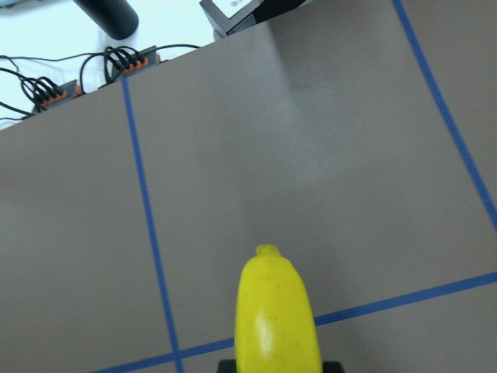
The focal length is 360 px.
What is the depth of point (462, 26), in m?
0.442
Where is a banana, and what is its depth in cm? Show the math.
Pixel: (275, 329)
Edges: (236, 308), (310, 308)
Apparent size = 310 − 236 = 74 px
Real size ≈ 3.2 cm
Depth = focal length × real size / apparent size = 360 × 3.2 / 74 = 15.6 cm
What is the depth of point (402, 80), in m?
0.449
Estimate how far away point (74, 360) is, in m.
0.496
